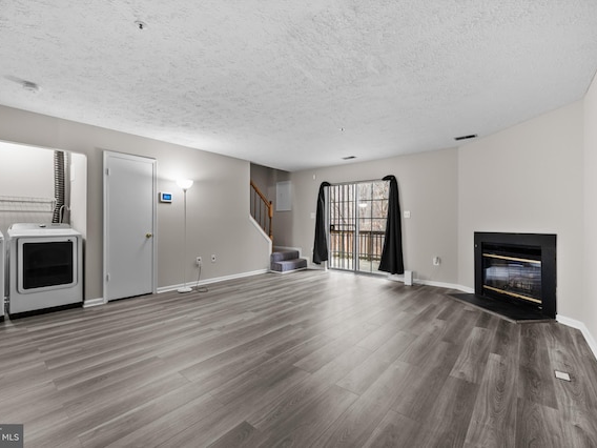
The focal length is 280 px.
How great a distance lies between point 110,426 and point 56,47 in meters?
2.81

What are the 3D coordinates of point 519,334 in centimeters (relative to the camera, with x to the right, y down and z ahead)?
(238, 120, 309)

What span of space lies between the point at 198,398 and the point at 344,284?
3966 mm

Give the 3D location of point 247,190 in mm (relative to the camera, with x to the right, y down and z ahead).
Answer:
(-1166, -752, 6212)

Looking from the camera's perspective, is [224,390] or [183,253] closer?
[224,390]

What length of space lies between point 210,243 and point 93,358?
10.5 ft

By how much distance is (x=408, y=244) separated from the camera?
5764mm

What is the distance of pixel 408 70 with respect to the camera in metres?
2.59

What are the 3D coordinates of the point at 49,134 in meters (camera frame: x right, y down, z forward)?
(-3.29, -1.19, 3.51)

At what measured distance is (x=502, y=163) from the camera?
14.2ft

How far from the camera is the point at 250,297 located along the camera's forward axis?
14.4ft

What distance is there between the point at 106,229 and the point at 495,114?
221 inches

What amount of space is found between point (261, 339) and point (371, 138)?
353 centimetres

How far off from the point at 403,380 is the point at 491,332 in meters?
1.67

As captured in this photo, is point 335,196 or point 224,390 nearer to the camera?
point 224,390

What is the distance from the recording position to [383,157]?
593 cm

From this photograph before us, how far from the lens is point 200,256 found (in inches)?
207

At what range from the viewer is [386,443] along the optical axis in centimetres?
150

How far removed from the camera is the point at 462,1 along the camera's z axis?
1.79 meters

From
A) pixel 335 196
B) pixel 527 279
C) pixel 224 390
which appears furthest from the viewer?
pixel 335 196

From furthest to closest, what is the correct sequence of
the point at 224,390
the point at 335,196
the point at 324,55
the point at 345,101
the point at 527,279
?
the point at 335,196 > the point at 527,279 > the point at 345,101 > the point at 324,55 > the point at 224,390

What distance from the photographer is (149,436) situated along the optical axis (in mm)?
1473
